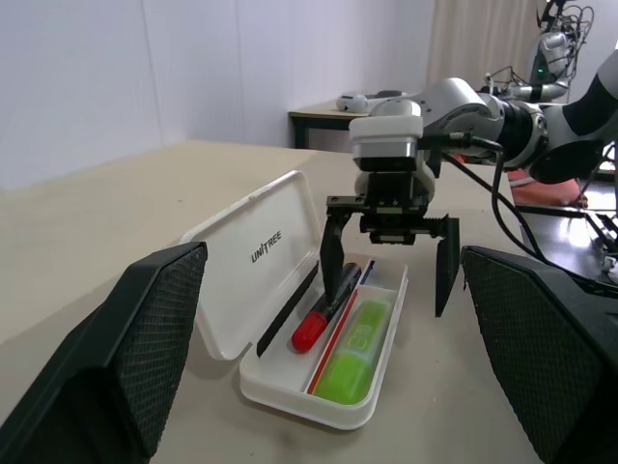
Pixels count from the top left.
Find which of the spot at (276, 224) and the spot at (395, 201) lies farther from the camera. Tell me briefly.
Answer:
That's the spot at (276, 224).
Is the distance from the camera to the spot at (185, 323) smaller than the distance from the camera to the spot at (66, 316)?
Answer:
Yep
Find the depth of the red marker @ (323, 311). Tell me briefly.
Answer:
30.2 cm from the camera.
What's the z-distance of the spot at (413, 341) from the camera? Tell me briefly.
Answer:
I'd estimate 29.0 cm.
